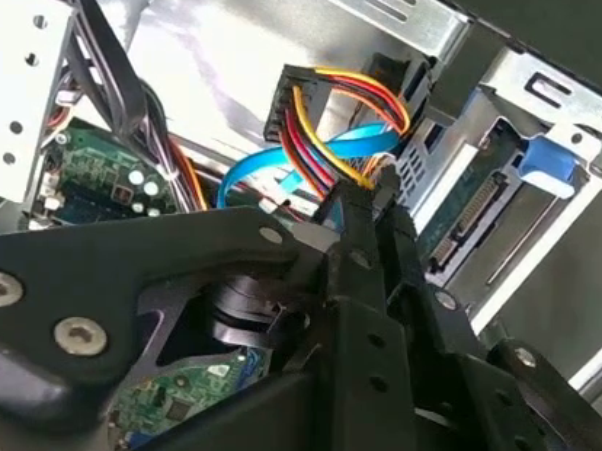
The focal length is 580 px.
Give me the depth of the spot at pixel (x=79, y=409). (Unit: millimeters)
67mm
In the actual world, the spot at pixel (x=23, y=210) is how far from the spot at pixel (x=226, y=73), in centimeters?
14.9cm
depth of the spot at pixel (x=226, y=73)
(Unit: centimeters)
31.6cm
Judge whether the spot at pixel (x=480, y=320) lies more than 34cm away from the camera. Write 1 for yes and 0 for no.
0
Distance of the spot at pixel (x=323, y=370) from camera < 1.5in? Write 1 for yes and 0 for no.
0
